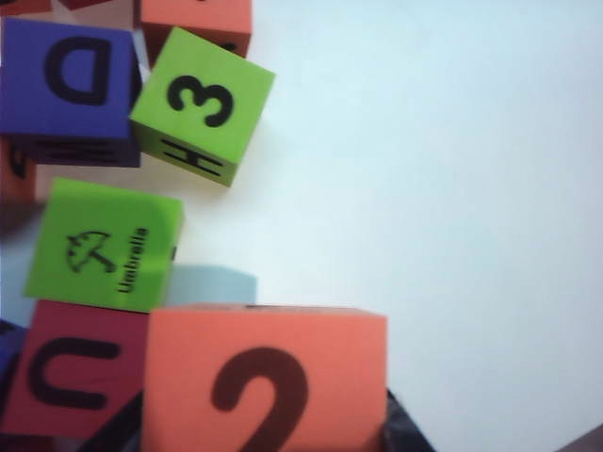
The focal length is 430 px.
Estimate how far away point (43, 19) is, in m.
0.23
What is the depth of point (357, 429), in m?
0.09
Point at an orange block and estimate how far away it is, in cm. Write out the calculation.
Position in the image: (243, 379)
Opposite edges: (145, 378), (384, 378)
Size in pixels = 384 - 145 = 239 px
Physical size ~ 4.8 cm
Distance from the camera = focal length * physical size / size in pixels = 430 * 4.8 / 239 = 8.6 cm
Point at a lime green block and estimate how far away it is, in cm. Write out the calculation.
Position in the image: (107, 240)
Opposite edges: (94, 305), (116, 189)
Size in pixels = sqrt((116 - 94)**2 + (305 - 189)**2) = 118 px
Physical size ~ 4.9 cm
Distance from the camera = focal length * physical size / size in pixels = 430 * 4.9 / 118 = 17.9 cm
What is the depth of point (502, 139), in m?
0.30
